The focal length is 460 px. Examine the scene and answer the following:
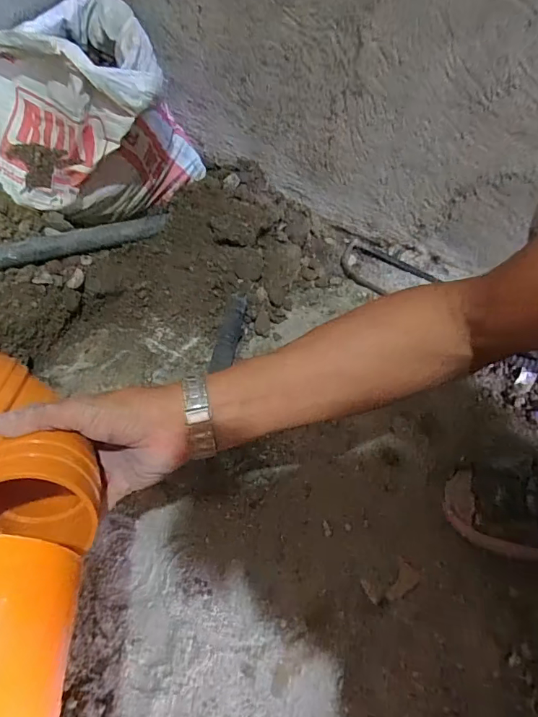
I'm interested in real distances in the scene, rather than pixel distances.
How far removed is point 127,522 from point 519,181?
0.647 metres

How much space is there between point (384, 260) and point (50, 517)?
24.52 inches

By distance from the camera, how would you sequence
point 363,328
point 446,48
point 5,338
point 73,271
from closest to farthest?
point 363,328 < point 446,48 < point 5,338 < point 73,271

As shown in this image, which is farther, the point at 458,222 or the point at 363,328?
the point at 458,222

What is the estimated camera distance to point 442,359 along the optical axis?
0.368 m

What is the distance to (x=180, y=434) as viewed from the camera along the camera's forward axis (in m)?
0.355

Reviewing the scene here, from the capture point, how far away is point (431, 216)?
0.703m

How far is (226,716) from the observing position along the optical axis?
0.453 metres

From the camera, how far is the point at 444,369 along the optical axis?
1.227 ft

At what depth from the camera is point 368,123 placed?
647 millimetres

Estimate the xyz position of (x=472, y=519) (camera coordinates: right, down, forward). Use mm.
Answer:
(227, 179, 538)

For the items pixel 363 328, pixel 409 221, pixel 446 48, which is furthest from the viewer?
pixel 409 221

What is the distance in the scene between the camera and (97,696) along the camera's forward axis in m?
0.461

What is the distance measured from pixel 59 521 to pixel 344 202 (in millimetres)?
637

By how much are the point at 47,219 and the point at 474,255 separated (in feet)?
2.133

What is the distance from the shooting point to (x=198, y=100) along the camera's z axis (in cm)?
75.9

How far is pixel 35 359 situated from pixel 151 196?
0.332 metres

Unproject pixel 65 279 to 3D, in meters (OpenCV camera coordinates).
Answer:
(-0.300, -0.117, 0.649)

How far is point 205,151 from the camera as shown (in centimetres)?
84.8

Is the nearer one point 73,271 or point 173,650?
point 173,650

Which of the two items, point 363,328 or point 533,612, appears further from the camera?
point 533,612

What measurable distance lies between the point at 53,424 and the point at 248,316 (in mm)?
395

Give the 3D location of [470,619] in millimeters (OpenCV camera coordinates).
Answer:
(210, 273, 508)
